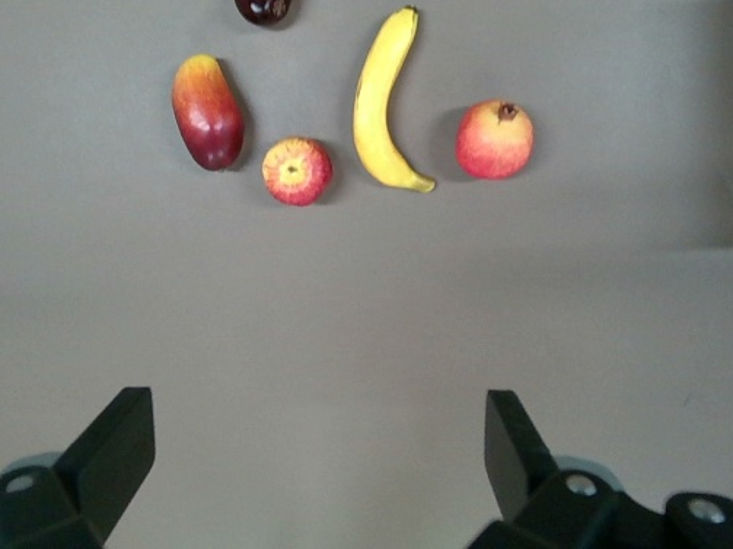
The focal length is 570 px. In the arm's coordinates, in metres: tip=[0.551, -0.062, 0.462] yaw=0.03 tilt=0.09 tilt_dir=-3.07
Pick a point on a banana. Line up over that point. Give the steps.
Banana: pixel (381, 156)
Going straight down, the gripper lands at: (383, 222)
Gap right in the image: about -0.001 m
Gap up in the image: about 0.073 m
Image right, in the arm's axes = (cos(yaw), sin(yaw)) = (cos(0.03), sin(0.03)) = (1.000, 0.030)
Image up, in the arm's axes = (-sin(yaw), cos(yaw)) = (-0.030, 1.000)
Move = gap right * image right + gap up * image up = -0.001 * (1.000, 0.030) + 0.073 * (-0.030, 1.000) = (-0.003, 0.073) m
Target = tip + move = (0.551, -0.062) + (-0.003, 0.073) = (0.548, 0.011) m
Distance to move = sqrt((-0.003)^2 + 0.073^2) = 0.073 m
Lined up before the move (within 0.02 m)? 0.073 >= 0.02, so no
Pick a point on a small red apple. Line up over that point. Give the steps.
Small red apple: pixel (497, 130)
Going straight down, the gripper lands at: (383, 222)
Gap right in the image: about 0.112 m
Gap up in the image: about 0.097 m
Image right, in the arm's axes = (cos(yaw), sin(yaw)) = (cos(0.03), sin(0.03)) = (1.000, 0.030)
Image up, in the arm's axes = (-sin(yaw), cos(yaw)) = (-0.030, 1.000)
Move = gap right * image right + gap up * image up = 0.112 * (1.000, 0.030) + 0.097 * (-0.030, 1.000) = (0.109, 0.100) m
Target = tip + move = (0.551, -0.062) + (0.109, 0.100) = (0.660, 0.038) m
Distance to move = sqrt(0.109^2 + 0.100^2) = 0.148 m
Lined up before the move (within 0.02 m)? 0.148 >= 0.02, so no
